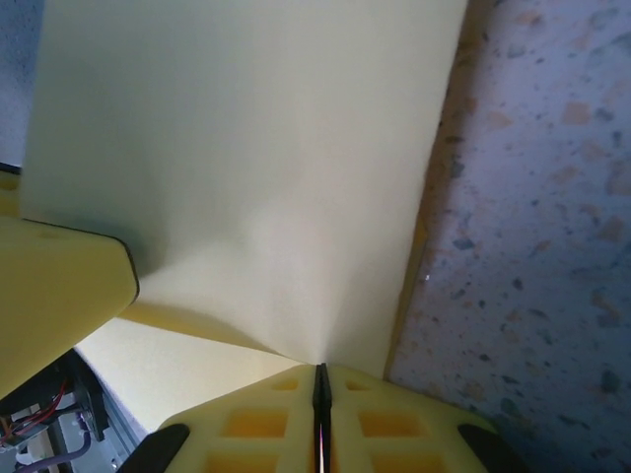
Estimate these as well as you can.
What depth would a depth sensor at the camera report for point (x=402, y=354)?
A) 15.6 cm
B) 7.6 cm
C) 3.7 cm
D) 1.8 cm
Answer: B) 7.6 cm
is the camera less than 4 cm away from point (x=74, y=114)
A) Yes
B) No
Answer: B) No
camera to point (x=75, y=259) distance pls
A) 7.6 cm
B) 70.5 cm
C) 15.9 cm
D) 33.5 cm
Answer: A) 7.6 cm
If I'm looking through this camera, how far away is point (x=158, y=211)?
A) 9.3 cm
B) 4.3 cm
Answer: A) 9.3 cm
Give me the range from the camera to point (x=389, y=266).
A) 10.4 cm
B) 7.2 cm
Answer: B) 7.2 cm
Checking: how far is point (x=371, y=98) from my camera right now?
A) 6.4 cm
B) 4.4 cm
Answer: A) 6.4 cm
From the viewpoint of this shot, is point (x=340, y=86) under 20 cm away?
A) Yes
B) No
Answer: A) Yes
